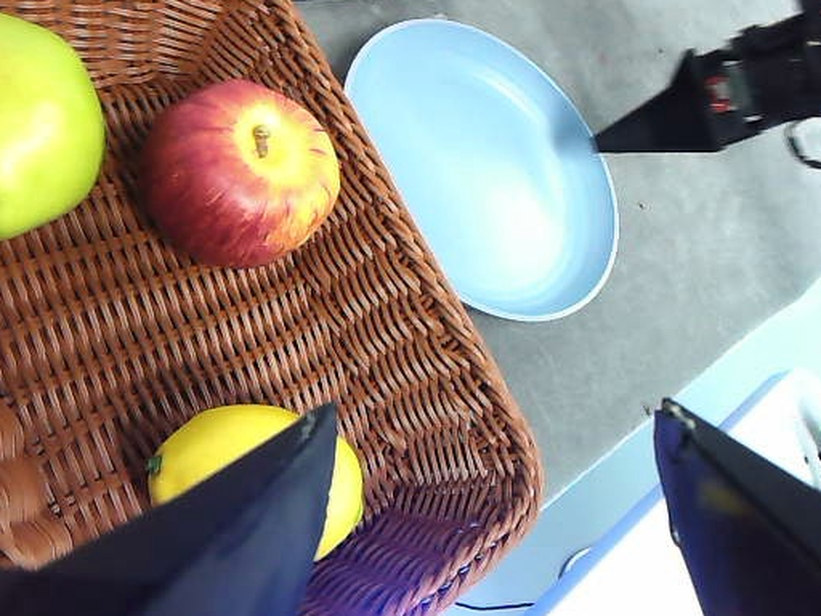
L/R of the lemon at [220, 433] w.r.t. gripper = left
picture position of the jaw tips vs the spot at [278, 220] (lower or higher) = lower
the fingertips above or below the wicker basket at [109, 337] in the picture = below
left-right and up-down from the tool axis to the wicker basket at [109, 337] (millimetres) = 153 to the left, 51 down
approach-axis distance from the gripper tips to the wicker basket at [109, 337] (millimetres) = 148
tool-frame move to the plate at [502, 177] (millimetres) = 3 to the right, 32 down, 352 forward
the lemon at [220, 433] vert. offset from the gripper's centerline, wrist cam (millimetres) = 71 down
